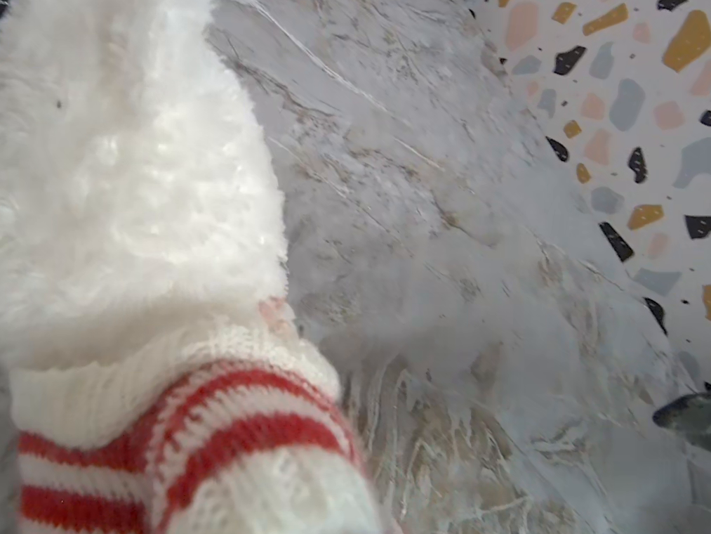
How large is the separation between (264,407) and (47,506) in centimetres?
4.8

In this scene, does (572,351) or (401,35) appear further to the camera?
(401,35)

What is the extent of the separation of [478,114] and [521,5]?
267 mm

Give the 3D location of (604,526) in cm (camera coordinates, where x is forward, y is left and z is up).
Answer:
(46.8, -19.3, -19.9)

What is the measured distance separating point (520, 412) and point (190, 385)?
426mm

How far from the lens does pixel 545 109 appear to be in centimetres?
81.0

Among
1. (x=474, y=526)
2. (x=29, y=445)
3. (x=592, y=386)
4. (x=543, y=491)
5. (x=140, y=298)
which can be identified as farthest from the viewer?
(x=592, y=386)

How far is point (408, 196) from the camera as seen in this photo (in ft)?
1.639

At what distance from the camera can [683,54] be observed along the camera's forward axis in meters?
0.709

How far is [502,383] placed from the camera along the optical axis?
46.6 centimetres

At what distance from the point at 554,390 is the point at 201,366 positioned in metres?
0.473

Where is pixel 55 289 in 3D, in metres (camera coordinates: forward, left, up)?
(0.104, 0.075, -0.006)

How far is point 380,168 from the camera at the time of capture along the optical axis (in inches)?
19.44

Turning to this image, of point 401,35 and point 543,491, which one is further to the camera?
point 401,35

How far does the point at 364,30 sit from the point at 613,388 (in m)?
0.447

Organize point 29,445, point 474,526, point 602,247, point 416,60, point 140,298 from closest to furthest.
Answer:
point 29,445
point 140,298
point 474,526
point 416,60
point 602,247

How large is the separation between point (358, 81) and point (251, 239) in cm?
44.3

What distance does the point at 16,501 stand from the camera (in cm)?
20.3

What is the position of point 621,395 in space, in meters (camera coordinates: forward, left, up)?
(0.568, -0.250, -0.118)

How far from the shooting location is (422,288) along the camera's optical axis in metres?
0.454

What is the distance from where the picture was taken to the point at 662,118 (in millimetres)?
729

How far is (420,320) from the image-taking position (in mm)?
436
